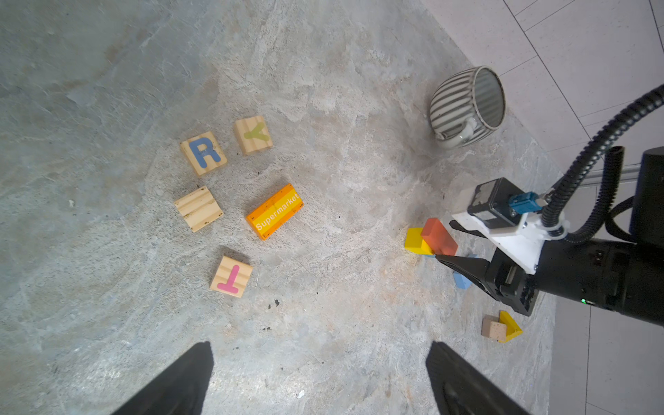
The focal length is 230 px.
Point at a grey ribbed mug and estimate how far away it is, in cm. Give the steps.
Location: (467, 110)
Opposite edges: (430, 121), (503, 93)
Size in the image = √((503 - 430)² + (121 - 93)²) = 78 px
Real size ≈ 11.5 cm
Distance = focal length × real size / size in the image = 230 × 11.5 / 78 = 33.9 cm
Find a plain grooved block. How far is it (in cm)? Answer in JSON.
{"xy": [197, 206], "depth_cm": 20.8}
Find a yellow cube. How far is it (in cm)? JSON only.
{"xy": [416, 245], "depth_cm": 33.1}
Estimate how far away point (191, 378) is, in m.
0.077
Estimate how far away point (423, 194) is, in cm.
37.6
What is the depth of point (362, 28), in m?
0.327
